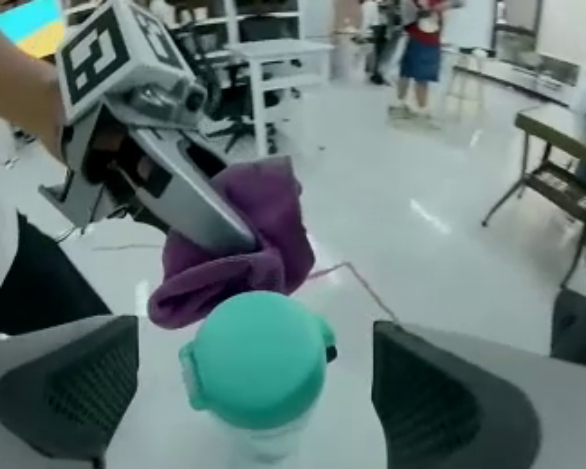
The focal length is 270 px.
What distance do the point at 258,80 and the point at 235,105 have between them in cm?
35.7

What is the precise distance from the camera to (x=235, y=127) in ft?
7.025

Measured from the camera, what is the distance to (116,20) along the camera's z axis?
0.370 ft

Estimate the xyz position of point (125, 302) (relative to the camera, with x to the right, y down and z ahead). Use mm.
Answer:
(-784, 349, 1162)

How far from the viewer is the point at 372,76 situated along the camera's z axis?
390.3 cm

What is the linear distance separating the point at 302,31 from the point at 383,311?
3823 mm

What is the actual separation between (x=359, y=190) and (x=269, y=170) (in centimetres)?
168.9

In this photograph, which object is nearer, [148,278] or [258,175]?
[258,175]

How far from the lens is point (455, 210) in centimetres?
163.0

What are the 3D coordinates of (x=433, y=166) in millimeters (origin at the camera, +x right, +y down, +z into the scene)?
(1108, -494, 2011)

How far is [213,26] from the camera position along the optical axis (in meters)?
2.853

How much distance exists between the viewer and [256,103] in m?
1.734

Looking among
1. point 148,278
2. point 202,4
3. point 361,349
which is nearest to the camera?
point 361,349

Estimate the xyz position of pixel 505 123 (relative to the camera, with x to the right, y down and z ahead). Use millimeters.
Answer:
(2609, -1210, 2753)

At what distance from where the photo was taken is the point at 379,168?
1.997 meters

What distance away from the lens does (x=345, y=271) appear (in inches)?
51.35

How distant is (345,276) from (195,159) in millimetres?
1158

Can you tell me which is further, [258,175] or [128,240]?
[128,240]

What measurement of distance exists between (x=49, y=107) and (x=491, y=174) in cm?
255.5

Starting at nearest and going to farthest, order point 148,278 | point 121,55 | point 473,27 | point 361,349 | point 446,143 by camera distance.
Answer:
1. point 121,55
2. point 361,349
3. point 148,278
4. point 446,143
5. point 473,27

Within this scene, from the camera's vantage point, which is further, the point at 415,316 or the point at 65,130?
the point at 415,316

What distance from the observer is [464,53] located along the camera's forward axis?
2384mm

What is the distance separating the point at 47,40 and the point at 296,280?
418.3 cm
